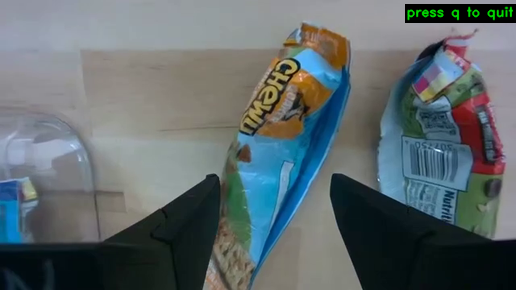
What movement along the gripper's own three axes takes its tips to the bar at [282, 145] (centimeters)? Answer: 0.0 cm to the right, 1.8 cm up and 0.4 cm forward.
